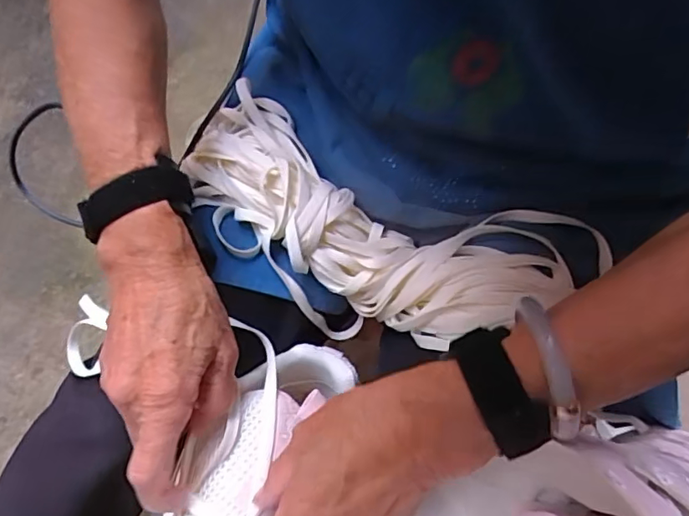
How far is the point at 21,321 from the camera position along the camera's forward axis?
2.418 ft

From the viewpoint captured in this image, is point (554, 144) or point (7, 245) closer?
point (554, 144)

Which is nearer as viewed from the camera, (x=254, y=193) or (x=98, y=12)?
(x=98, y=12)

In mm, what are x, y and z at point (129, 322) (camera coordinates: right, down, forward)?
(-117, 35, 289)

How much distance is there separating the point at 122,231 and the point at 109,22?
0.12m

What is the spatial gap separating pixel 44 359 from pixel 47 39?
690 mm

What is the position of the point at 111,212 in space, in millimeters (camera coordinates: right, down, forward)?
(-128, -25, 292)

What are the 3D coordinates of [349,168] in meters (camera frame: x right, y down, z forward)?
(0.003, -0.066, 0.391)

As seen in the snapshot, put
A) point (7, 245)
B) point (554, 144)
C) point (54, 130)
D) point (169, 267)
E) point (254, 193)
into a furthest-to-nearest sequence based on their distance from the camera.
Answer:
point (54, 130) → point (7, 245) → point (254, 193) → point (554, 144) → point (169, 267)

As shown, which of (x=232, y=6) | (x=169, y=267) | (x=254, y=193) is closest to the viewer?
(x=169, y=267)

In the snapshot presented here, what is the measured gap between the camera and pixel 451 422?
0.24 meters

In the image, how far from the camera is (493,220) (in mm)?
385

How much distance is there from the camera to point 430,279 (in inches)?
14.73

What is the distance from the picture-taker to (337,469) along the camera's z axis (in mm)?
251

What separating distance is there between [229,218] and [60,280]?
1.679ft

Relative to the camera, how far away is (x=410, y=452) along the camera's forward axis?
0.25m

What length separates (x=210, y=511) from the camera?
30.3 centimetres

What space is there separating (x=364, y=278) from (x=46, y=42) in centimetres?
100.2

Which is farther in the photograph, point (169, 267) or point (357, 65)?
point (357, 65)

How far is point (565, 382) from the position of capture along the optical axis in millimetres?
228

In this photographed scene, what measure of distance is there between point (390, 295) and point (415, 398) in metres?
0.14

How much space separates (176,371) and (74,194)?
0.69 metres

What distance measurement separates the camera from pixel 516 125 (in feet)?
1.06
